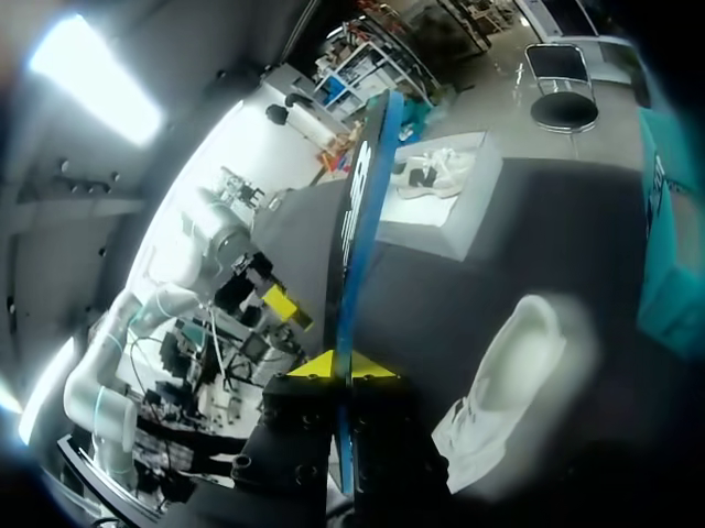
How far away from the viewer does pixel 230,99 sit?

329 cm

Is pixel 333,215 or pixel 433,417 the nearer one?

pixel 433,417

pixel 321,316 vs pixel 387,152, which is further away

pixel 321,316

Depth to pixel 402,191, please.

65 cm

Give the depth of pixel 480,183 relative to the camera.

39 cm

What is the Euclidean distance between pixel 333,215 and pixel 321,316?

51 cm

